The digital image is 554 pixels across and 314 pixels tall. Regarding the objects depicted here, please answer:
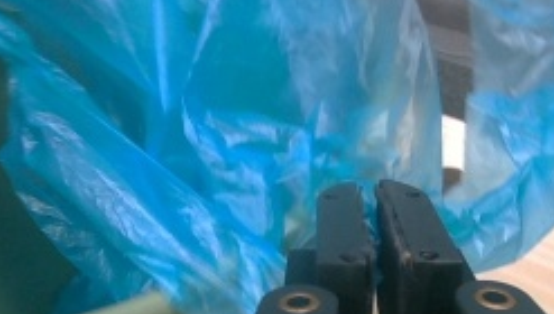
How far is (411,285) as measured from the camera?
0.07 meters

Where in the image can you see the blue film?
(218, 142)

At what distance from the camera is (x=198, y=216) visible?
0.500ft

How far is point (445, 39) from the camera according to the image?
1.68 meters

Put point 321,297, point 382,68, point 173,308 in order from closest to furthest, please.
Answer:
point 321,297, point 173,308, point 382,68

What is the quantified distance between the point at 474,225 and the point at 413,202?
36mm

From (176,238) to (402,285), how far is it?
0.278 feet

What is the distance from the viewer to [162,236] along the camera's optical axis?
0.14 m

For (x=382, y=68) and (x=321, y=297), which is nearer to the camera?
(x=321, y=297)

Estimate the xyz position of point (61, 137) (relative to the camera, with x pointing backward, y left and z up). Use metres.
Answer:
(-0.168, 0.070, 0.006)

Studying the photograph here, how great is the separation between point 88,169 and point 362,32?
0.10 meters

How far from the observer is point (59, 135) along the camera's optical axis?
168mm

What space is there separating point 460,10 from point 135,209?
74.90 inches

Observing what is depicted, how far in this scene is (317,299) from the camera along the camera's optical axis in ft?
0.22

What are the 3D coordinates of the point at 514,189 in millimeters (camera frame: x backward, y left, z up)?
(-128, -65, -9)

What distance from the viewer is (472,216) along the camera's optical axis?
0.399 ft

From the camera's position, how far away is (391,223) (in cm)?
8.8
